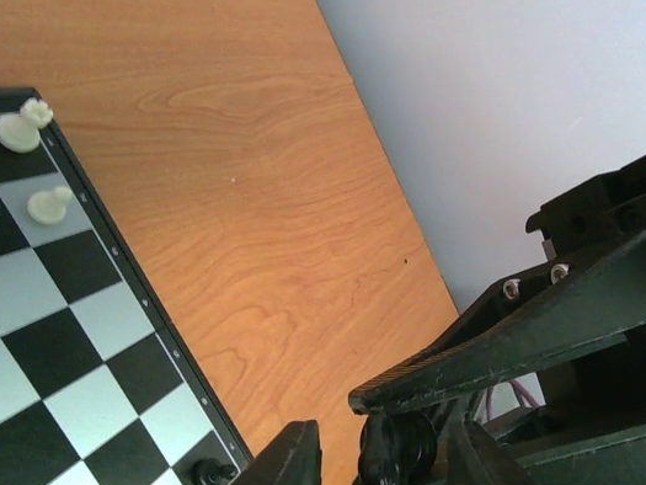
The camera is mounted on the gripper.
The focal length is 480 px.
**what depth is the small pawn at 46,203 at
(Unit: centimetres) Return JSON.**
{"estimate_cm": 22.5}

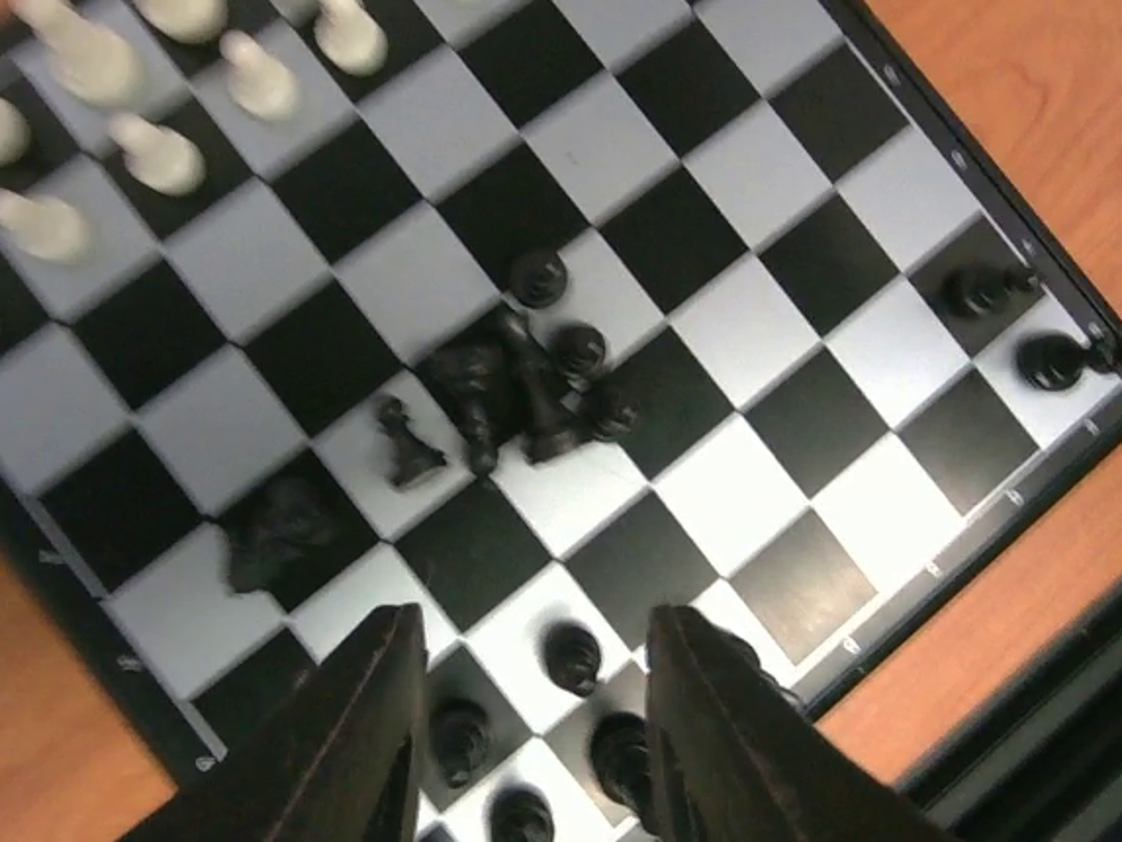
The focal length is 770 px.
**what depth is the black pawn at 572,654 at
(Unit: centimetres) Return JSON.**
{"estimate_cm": 19.0}

